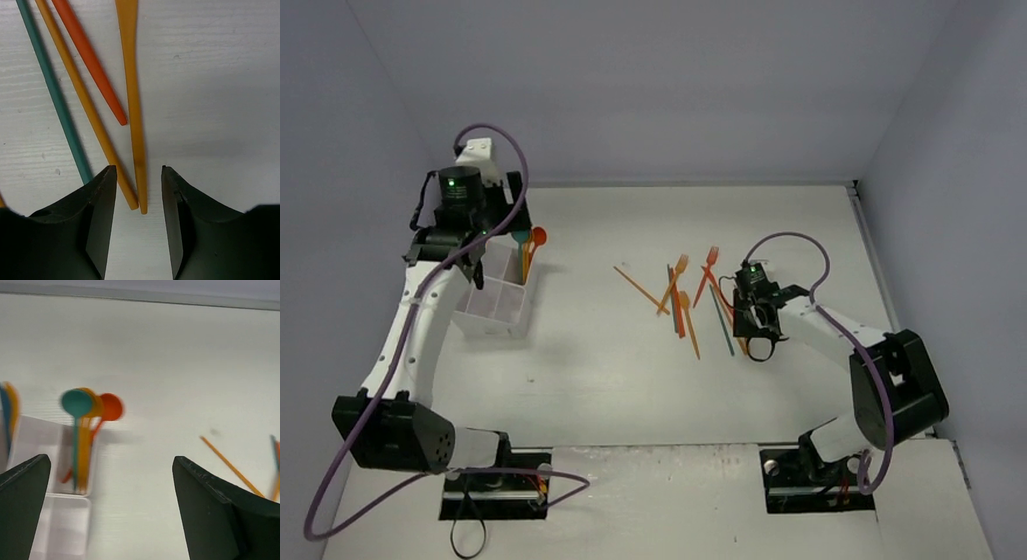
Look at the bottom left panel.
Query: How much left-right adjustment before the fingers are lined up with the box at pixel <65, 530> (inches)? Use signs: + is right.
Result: -3.1
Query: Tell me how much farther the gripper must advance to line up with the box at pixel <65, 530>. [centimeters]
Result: 4.9
